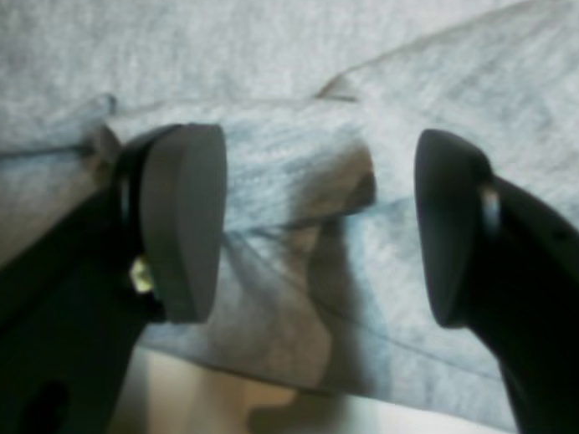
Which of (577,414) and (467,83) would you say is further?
(467,83)

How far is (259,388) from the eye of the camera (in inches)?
5.75

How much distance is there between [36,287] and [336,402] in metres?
0.108

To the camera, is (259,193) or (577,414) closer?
(577,414)

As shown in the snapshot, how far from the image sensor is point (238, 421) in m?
0.144

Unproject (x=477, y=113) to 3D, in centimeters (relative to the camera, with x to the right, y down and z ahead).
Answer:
(6.8, -3.7, 16.0)

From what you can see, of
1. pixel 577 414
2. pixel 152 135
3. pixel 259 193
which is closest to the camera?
pixel 577 414

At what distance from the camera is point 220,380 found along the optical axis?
0.474 ft

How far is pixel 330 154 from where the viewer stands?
0.472ft

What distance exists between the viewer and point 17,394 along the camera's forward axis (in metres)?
0.063

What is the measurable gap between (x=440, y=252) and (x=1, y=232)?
4.83 inches

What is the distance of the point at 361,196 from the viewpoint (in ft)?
0.483

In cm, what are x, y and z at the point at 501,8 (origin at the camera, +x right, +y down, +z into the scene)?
(8.0, -7.9, 16.5)

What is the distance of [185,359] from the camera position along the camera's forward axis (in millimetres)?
144

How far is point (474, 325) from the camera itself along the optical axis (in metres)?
0.088

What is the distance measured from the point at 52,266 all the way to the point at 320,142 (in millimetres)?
89

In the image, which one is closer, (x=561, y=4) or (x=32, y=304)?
(x=32, y=304)

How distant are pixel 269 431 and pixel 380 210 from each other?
0.077 meters

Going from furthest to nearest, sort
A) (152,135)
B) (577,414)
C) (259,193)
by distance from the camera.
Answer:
1. (259,193)
2. (152,135)
3. (577,414)

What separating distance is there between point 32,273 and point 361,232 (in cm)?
10.1

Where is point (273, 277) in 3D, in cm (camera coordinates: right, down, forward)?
(-0.5, 1.9, 14.6)

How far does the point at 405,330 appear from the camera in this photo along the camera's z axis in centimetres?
15.0

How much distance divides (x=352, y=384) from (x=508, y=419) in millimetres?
55
